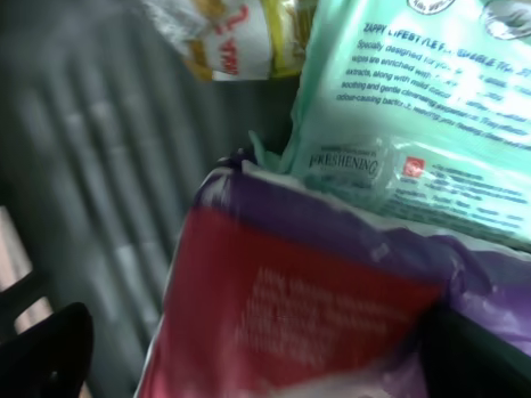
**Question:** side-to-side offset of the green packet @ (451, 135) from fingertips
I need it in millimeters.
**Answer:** right by 52

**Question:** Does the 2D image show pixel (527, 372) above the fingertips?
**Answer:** no

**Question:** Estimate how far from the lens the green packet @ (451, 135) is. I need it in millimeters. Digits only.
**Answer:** 93

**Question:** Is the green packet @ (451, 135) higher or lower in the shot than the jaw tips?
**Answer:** higher

